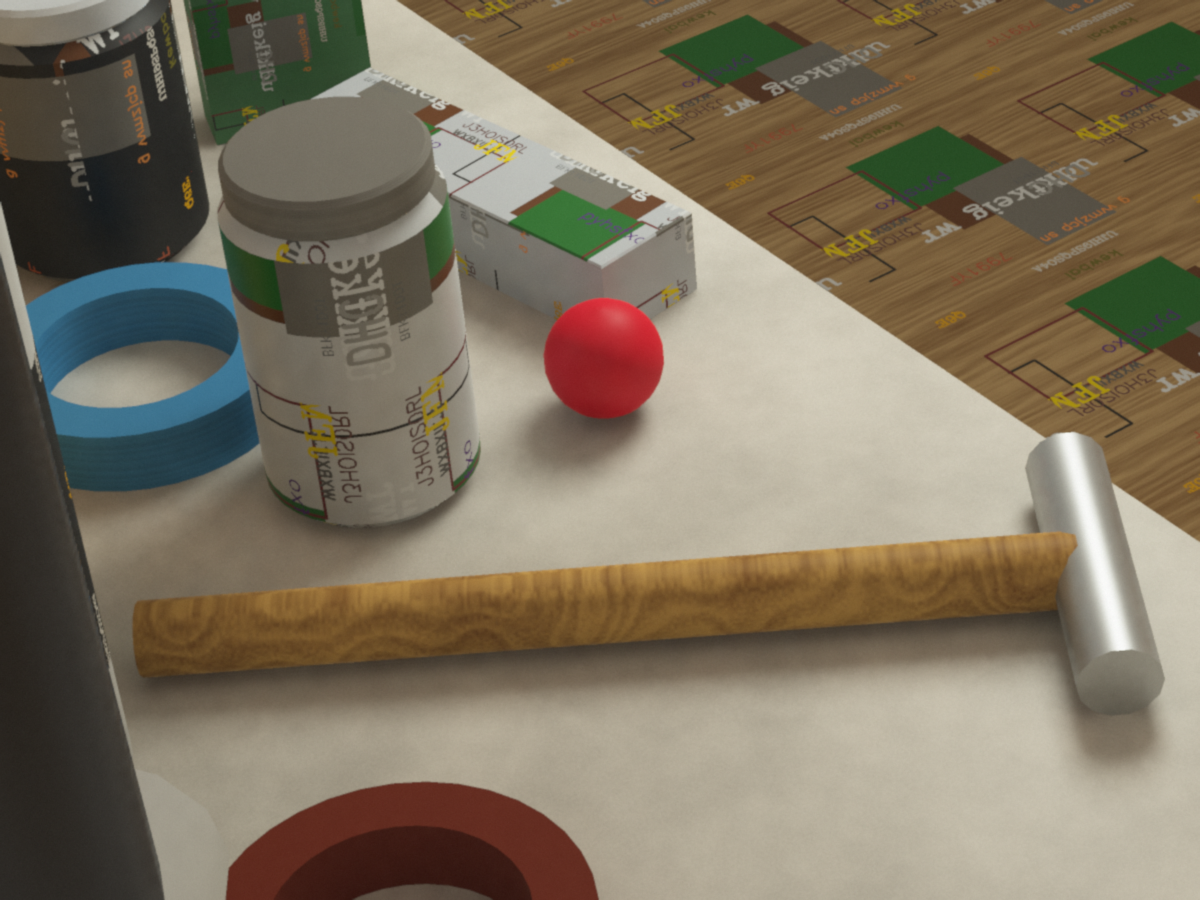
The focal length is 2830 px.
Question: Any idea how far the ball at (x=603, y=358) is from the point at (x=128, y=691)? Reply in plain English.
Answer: From the ball at (x=603, y=358) to the point at (x=128, y=691) it is 7.9 inches.

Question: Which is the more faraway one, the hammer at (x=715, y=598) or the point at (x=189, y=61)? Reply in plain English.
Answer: Between the hammer at (x=715, y=598) and the point at (x=189, y=61), the greater distance from the camera belongs to the point at (x=189, y=61).

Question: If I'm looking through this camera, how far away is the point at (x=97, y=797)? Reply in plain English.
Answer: Measured from the camera, the point at (x=97, y=797) is 22.2 inches away.

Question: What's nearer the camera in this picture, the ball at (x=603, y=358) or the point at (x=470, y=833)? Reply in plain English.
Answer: The nearer to the camera, of the ball at (x=603, y=358) and the point at (x=470, y=833), is the point at (x=470, y=833).

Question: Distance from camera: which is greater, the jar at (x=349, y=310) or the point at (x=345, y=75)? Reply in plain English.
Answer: Comparing the point at (x=345, y=75) and the jar at (x=349, y=310), the more distant object is the point at (x=345, y=75).

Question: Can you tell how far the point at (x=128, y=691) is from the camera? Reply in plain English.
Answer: The distance from the camera to the point at (x=128, y=691) is 36.0 inches.

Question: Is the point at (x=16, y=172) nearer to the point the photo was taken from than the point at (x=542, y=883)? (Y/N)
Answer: N.

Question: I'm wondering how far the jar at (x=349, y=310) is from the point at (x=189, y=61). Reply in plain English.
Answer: In the real scene, the point at (x=189, y=61) and the jar at (x=349, y=310) are separated by 14.8 inches, point to point.

